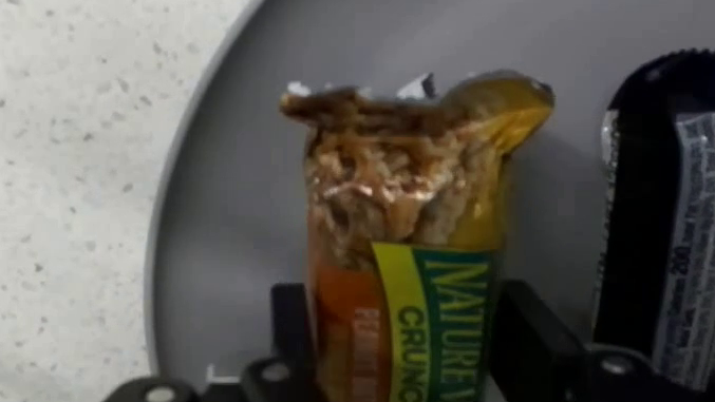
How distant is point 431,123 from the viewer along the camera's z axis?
0.146m

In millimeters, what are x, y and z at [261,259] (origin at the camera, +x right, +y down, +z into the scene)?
(-26, 16, 208)

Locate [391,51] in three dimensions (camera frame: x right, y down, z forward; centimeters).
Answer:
(0.8, -3.6, 19.3)

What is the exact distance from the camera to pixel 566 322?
216 millimetres

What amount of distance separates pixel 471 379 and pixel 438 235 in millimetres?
34

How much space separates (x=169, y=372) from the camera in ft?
0.698

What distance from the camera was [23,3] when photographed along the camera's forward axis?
0.188 metres

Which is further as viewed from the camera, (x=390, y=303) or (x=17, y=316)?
(x=17, y=316)

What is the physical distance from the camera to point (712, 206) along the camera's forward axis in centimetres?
18.2

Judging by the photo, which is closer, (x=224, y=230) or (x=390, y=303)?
(x=390, y=303)

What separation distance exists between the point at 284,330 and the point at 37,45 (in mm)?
105

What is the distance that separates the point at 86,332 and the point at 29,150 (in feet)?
0.184

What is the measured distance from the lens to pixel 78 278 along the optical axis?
8.36 inches

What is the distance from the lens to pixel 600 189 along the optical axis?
0.204m

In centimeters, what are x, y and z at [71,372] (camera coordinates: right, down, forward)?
(-8.6, 5.2, 22.2)

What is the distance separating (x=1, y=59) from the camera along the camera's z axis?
7.58 inches

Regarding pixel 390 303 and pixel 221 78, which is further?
pixel 221 78

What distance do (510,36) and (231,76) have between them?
6.7cm

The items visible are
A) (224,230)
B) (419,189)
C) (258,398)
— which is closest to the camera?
(258,398)

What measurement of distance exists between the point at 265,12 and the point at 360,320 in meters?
0.079

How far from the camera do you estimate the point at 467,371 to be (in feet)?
0.522

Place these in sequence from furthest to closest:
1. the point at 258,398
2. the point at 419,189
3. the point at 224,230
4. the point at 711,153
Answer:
the point at 224,230 → the point at 711,153 → the point at 419,189 → the point at 258,398
